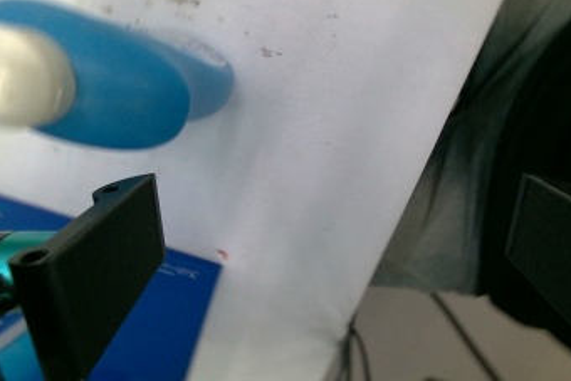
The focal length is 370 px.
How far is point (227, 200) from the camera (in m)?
0.33
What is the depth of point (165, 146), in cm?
31.6
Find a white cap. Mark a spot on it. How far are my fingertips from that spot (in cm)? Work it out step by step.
Where the fingertips would meet: at (334, 186), depth ≈ 11.2 cm
White cap: at (5, 74), depth ≈ 10.8 cm
Forward = object depth - fingertip depth = 10.8 - 11.2 = -0.4 cm
Right of the fingertips ≈ -9.8 cm
Down from the fingertips ≈ -3.3 cm
Total distance = √(forward² + right² + down²) = √((-0.4)² + (-9.8)² + (-3.3)²) = 10.3 cm
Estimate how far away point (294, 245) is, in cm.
34.9
